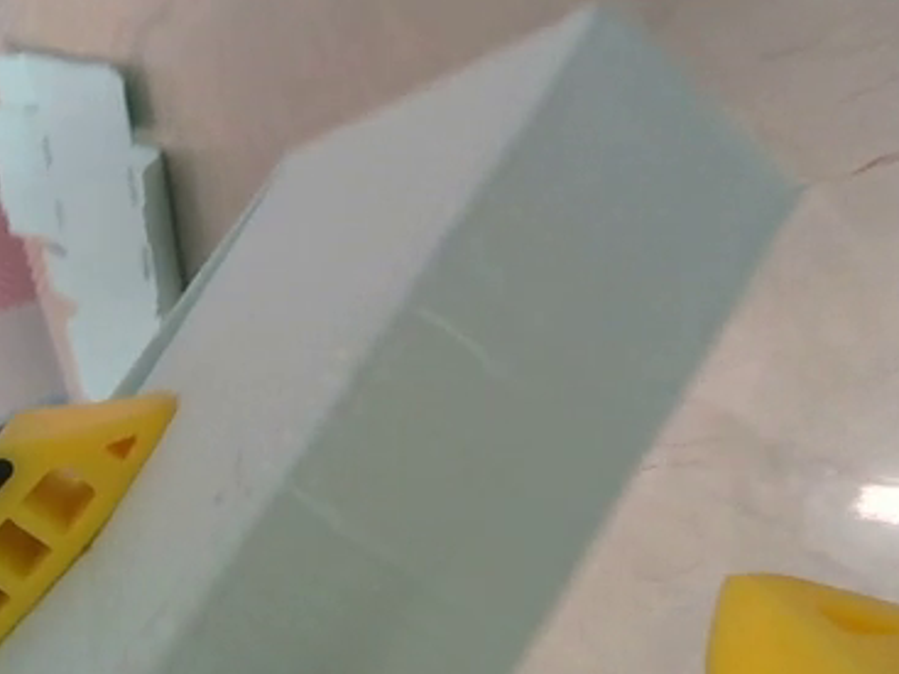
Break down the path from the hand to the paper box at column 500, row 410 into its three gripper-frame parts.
right: 0.020 m, up: 0.008 m and forward: 0.026 m
